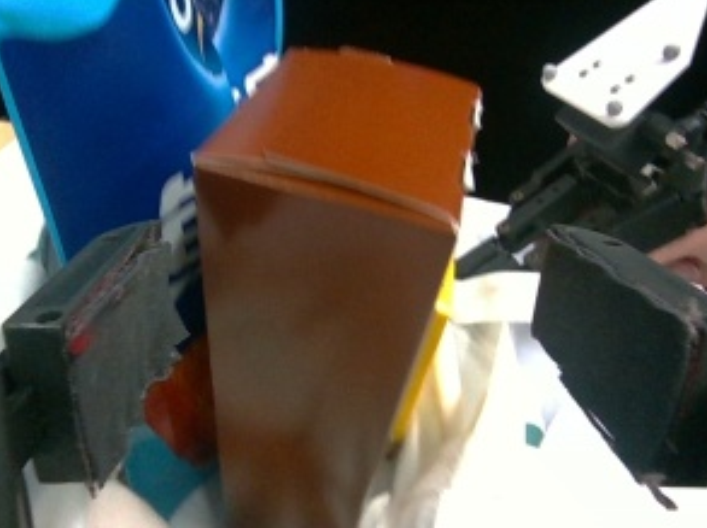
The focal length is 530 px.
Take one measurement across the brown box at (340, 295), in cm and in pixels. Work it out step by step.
Physical span ≈ 5.2 cm
Opposite edges: (204, 271), (430, 312)
Span in pixels = √((430 - 204)² + (312 - 271)²) = 230 px
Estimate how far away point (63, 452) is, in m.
0.067
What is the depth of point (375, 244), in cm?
10.4
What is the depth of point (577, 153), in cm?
28.6
